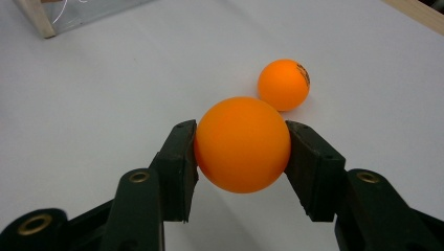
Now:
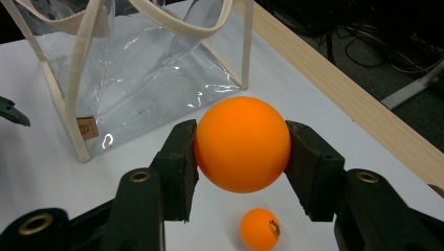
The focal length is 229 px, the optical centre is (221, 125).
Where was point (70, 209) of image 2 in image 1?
[32, 85]
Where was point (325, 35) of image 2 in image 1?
out of view
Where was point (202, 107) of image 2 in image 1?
out of view
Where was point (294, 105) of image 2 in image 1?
out of view
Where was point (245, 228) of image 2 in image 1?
[265, 79]
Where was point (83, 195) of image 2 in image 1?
[48, 70]
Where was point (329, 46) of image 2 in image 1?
out of view
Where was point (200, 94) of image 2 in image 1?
out of view
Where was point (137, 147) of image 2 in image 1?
[117, 24]
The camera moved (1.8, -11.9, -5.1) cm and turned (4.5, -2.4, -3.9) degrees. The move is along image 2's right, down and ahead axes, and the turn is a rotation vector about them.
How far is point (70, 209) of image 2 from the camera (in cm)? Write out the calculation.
Same point in image 1: (32, 85)
Lens distortion: small
Without the rotation = (32, 85) rotated by (-4.5, 2.4, 3.9) degrees = (52, 92)
Disparity in y = 92 − 209 = -117 px
Pixels from centre = 92 − 125 = -33 px
Depth = (focal length × move down − pixels from centre × move ahead) / disparity = (229 × (-11.9) − (-33) × (-5.1)) / (-117) = (-2725.1 − 168.3) / (-117) = -2893.4 / (-117) = 24.7 cm
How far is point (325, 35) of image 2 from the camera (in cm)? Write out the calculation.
Same point in image 1: out of view, so can't triangulate
Estimated depth ≈ 154.3 cm
